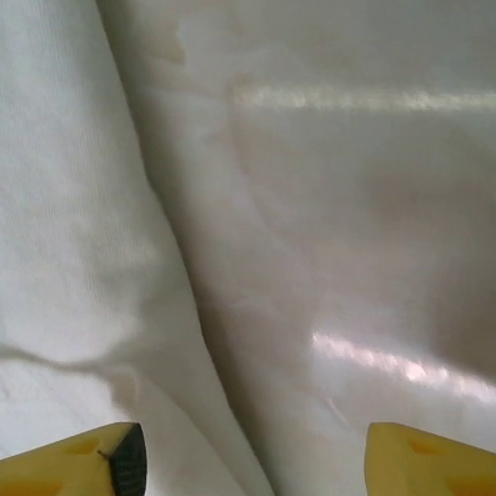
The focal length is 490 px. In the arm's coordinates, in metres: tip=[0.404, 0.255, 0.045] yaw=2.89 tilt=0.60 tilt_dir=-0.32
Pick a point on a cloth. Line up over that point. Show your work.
Cloth: at (14, 240)
Going straight down, the gripper lands at: (325, 368)
Gap right in the picture: about -0.077 m
Gap up in the picture: about 0.024 m
Picture right, in the arm's axes = (cos(yaw), sin(yaw)) = (cos(2.89), sin(2.89)) = (-0.969, 0.249)
Picture up, in the arm's axes = (-sin(yaw), cos(yaw)) = (-0.249, -0.969)
Move = gap right * picture right + gap up * picture up = -0.077 * (-0.969, 0.249) + 0.024 * (-0.249, -0.969) = (0.069, -0.042) m
Goal = tip + move = (0.404, 0.255) + (0.069, -0.042) = (0.473, 0.213) m
Length of the move = sqrt(0.069^2 + (-0.042)^2) = 0.081 m
Lined up to begin with (within 0.02 m)? 0.081 >= 0.02, so no
